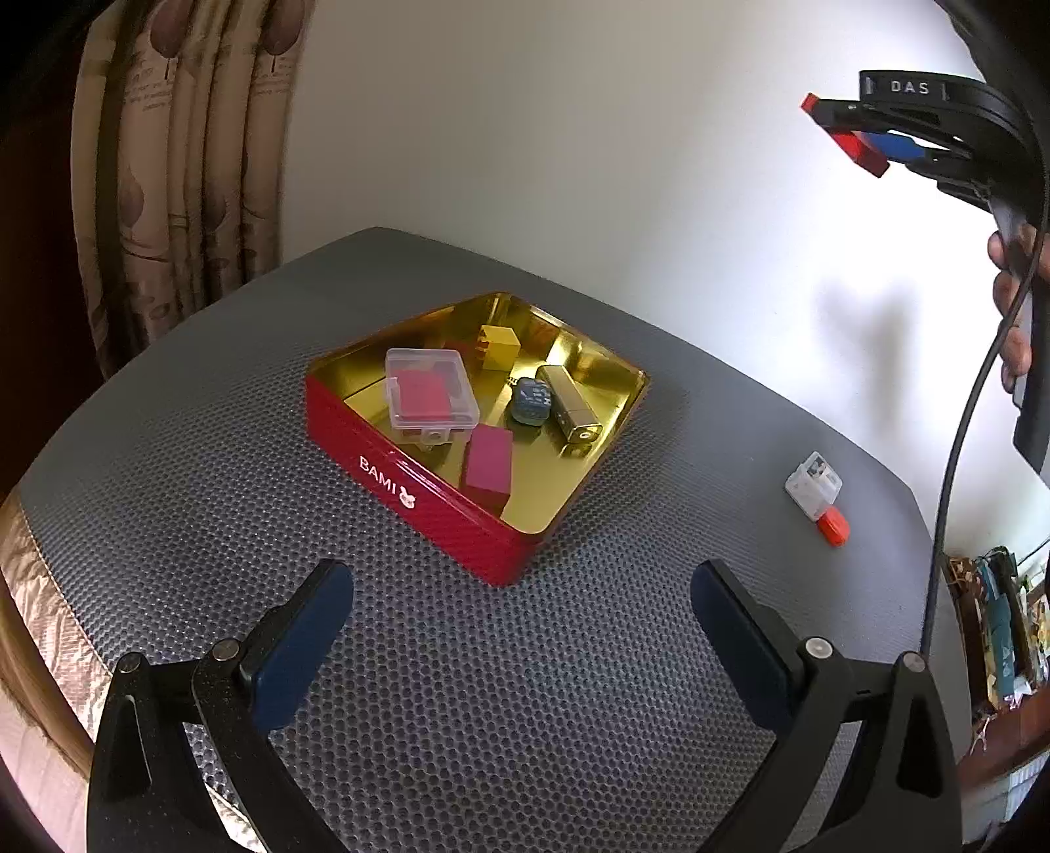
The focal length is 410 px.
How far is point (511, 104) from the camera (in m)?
0.45
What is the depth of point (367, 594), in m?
0.21
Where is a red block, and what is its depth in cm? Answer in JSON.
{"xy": [486, 463], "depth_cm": 28.6}
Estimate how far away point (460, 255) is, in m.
0.59
